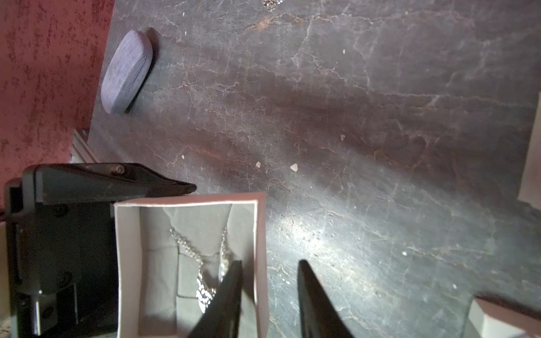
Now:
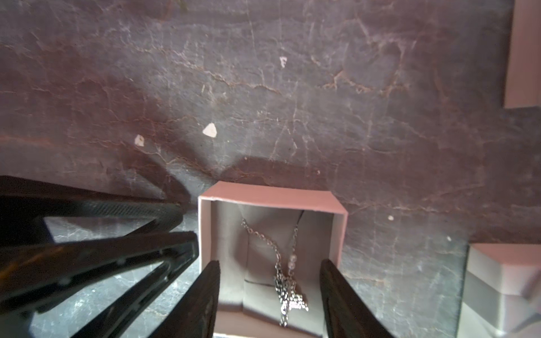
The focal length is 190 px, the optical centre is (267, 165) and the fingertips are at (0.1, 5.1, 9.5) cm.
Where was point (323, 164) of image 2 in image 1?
[359, 203]
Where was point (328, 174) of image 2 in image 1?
[361, 210]
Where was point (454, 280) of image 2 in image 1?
[456, 322]
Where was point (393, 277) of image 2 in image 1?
[401, 297]
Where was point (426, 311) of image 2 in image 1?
[426, 335]
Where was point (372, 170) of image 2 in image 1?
[394, 216]
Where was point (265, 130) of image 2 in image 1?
[325, 174]
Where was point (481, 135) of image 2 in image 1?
[493, 215]
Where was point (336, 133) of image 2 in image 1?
[370, 186]
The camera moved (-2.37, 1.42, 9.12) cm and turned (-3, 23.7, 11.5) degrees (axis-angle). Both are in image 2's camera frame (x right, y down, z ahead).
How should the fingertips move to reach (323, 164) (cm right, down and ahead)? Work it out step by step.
Same point in image 1: (359, 203)
Lens distortion: small
With the camera's turn undone = (359, 203) rotated by (3, -23.7, -11.5) degrees = (278, 180)
Disparity in x = 278 − 323 = -45 px
Pixels from centre = 278 − 267 = 11 px
Depth = (focal length × move right − pixels from centre × move ahead) ÷ disparity = (190 × (-2.37) − 11 × 9.12) ÷ (-45) = (-450.3 − 100.32) ÷ (-45) = -550.62 ÷ (-45) = 12.2 cm
Right of the camera = (x − centre x) × depth ÷ focal length = (323 − 267) × 12.2 ÷ 190 = 3.6 cm
Down from the camera = (y − centre y) × depth ÷ focal length = (164 − 165) × 12.2 ÷ 190 = -0.1 cm
Offset = (right, down, depth) − fingertips = (3.6, -0.1, 12.2) − (0.1, 5.1, 9.5) = (3.5, -5.2, 2.7) cm
If I closed now, would that point be between the fingertips? no
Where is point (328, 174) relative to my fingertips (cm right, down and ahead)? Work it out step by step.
Same point in image 1: (361, 210)
Lens distortion: small
With the camera's turn undone = (361, 210) rotated by (3, -23.7, -11.5) degrees = (281, 185)
Disparity in x = 281 − 328 = -47 px
Pixels from centre = 281 − 267 = 14 px
Depth = (focal length × move right − pixels from centre × move ahead) ÷ disparity = (190 × (-2.37) − 14 × 9.12) ÷ (-47) = (-450.3 − 127.68) ÷ (-47) = -577.98 ÷ (-47) = 12.3 cm
Right of the camera = (x − centre x) × depth ÷ focal length = (328 − 267) × 12.3 ÷ 190 = 3.9 cm
Down from the camera = (y − centre y) × depth ÷ focal length = (174 − 165) × 12.3 ÷ 190 = 0.6 cm
Offset = (right, down, depth) − fingertips = (3.9, 0.6, 12.3) − (0.1, 5.1, 9.5) = (3.8, -4.5, 2.8) cm
If I closed now, would that point be between the fingertips? no
